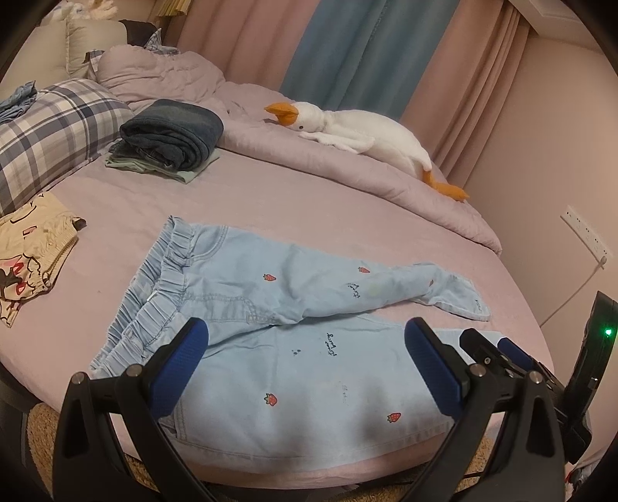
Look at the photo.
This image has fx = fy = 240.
Of the two, point [341, 92] and point [154, 143], which is closest to the camera?
Answer: point [154, 143]
Can you tell if point [211, 299] is closer to the camera than point [152, 314]? Return a boolean.
Answer: false
How far is point [154, 143] to point [341, 92]?
Answer: 1.139 m
What's the distance to point [255, 199] from the camera position?
Answer: 0.454 m
How far is point [255, 199] away from point [217, 372]?
Answer: 0.339 m
depth from camera for point [217, 372]
Answer: 0.196 m
